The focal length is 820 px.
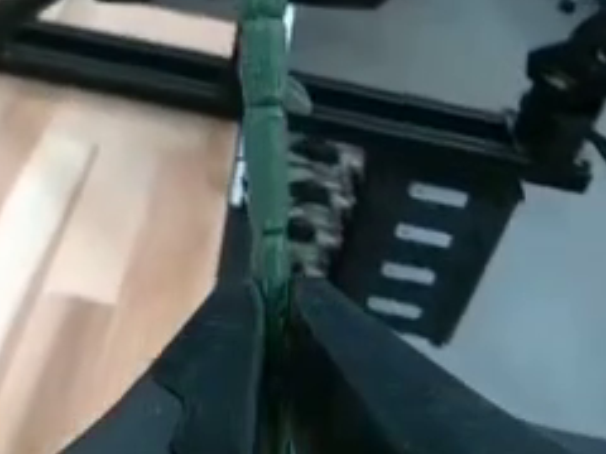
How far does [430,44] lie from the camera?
296.1cm

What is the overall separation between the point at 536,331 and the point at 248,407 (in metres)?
1.882

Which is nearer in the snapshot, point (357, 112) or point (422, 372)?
point (422, 372)

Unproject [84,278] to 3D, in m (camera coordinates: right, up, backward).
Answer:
(-0.131, -0.031, -0.480)

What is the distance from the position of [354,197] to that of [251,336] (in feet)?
2.042

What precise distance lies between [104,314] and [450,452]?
0.418 m

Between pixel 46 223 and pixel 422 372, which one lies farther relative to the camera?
pixel 46 223

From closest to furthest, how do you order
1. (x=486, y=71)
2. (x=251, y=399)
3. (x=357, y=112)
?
1. (x=251, y=399)
2. (x=357, y=112)
3. (x=486, y=71)

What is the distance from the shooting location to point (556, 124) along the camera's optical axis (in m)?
0.666

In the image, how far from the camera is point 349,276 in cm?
73.7

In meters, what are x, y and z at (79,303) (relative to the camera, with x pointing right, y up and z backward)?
(-0.129, -0.044, -0.462)

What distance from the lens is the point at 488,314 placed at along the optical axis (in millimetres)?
1886

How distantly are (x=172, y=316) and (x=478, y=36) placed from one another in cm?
282.8

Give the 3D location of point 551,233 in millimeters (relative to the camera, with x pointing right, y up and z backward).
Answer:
(635, -12, -2206)

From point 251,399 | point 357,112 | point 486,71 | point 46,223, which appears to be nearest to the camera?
point 251,399

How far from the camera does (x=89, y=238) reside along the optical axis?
510mm

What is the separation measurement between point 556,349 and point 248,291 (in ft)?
6.043

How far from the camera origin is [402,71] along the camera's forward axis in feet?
8.917

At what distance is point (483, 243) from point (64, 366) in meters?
0.400

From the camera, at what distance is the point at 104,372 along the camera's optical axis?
429mm

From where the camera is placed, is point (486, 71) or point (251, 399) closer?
point (251, 399)

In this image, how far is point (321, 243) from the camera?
739mm

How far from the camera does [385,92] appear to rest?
0.711 meters
